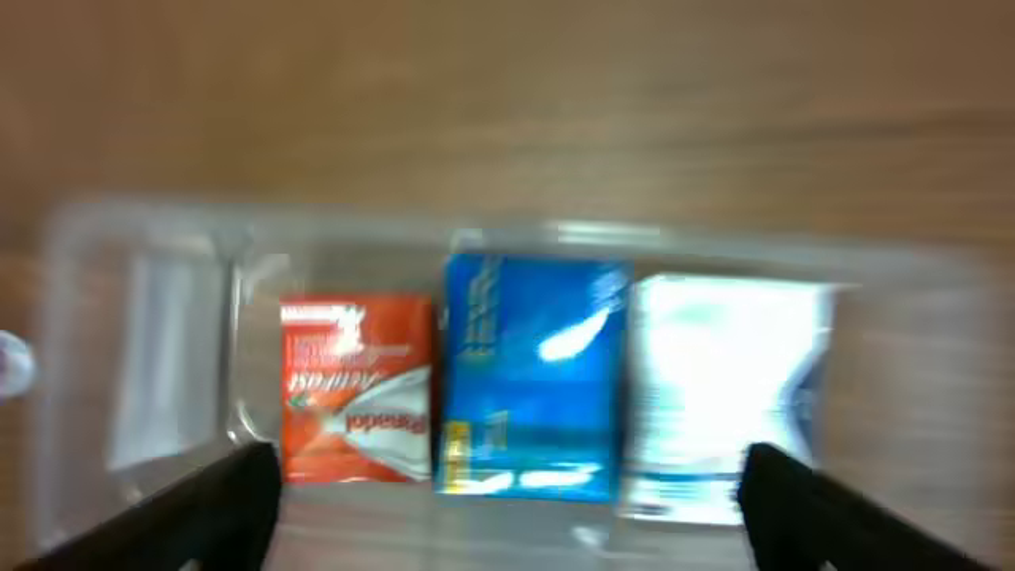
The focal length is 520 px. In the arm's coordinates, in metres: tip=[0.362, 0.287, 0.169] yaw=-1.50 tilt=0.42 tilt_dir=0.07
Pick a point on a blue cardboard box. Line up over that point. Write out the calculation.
Blue cardboard box: at (532, 381)
Going straight down, the gripper lands at: (503, 358)
Offset right in the image ≈ 0.012 m
Offset up in the image ≈ -0.010 m
Image right, in the arm's axes = (cos(yaw), sin(yaw)) = (cos(-1.50), sin(-1.50)) = (0.071, -0.997)
Image up, in the arm's axes = (-sin(yaw), cos(yaw)) = (0.997, 0.071)
Move = offset right × image right + offset up × image up = 0.012 × (0.071, -0.997) + (-0.010) × (0.997, 0.071) = (-0.009, -0.013) m
Goal = tip + move = (0.362, 0.287) + (-0.009, -0.013) = (0.353, 0.274) m
Length of the move = √((-0.009)² + (-0.013)²) = 0.016 m
Lined up to begin with (within 0.02 m)? 0.016 < 0.02, so yes
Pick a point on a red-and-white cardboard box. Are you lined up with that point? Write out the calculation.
Red-and-white cardboard box: at (357, 389)
Going straight down, the gripper lands at: (503, 358)
Offset right in the image ≈ -0.066 m
Offset up in the image ≈ -0.014 m
Image right, in the arm's axes = (cos(yaw), sin(yaw)) = (cos(-1.50), sin(-1.50)) = (0.071, -0.997)
Image up, in the arm's axes = (-sin(yaw), cos(yaw)) = (0.997, 0.071)
Move = offset right × image right + offset up × image up = -0.066 × (0.071, -0.997) + (-0.014) × (0.997, 0.071) = (-0.019, 0.065) m
Goal = tip + move = (0.362, 0.287) + (-0.019, 0.065) = (0.343, 0.352) m
Length of the move = √((-0.019)² + 0.065²) = 0.068 m
Lined up (within 0.02 m)? 0.068 ≥ 0.02, so no
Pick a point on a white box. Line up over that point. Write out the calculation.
White box: at (722, 389)
Going straight down, the gripper lands at: (503, 358)
Offset right in the image ≈ 0.094 m
Offset up in the image ≈ -0.011 m
Image right, in the arm's axes = (cos(yaw), sin(yaw)) = (cos(-1.50), sin(-1.50)) = (0.071, -0.997)
Image up, in the arm's axes = (-sin(yaw), cos(yaw)) = (0.997, 0.071)
Move = offset right × image right + offset up × image up = 0.094 × (0.071, -0.997) + (-0.011) × (0.997, 0.071) = (-0.004, -0.094) m
Goal = tip + move = (0.362, 0.287) + (-0.004, -0.094) = (0.358, 0.193) m
Length of the move = √((-0.004)² + (-0.094)²) = 0.094 m
Lined up to begin with (within 0.02 m)? 0.094 ≥ 0.02, so no
